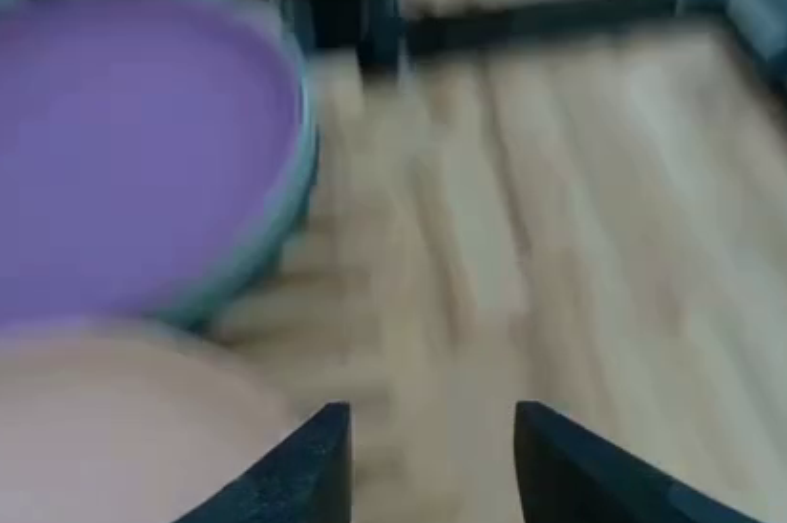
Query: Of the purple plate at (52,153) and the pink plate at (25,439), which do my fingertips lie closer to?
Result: pink plate
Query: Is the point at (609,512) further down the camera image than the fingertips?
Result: yes
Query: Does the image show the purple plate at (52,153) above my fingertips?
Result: yes
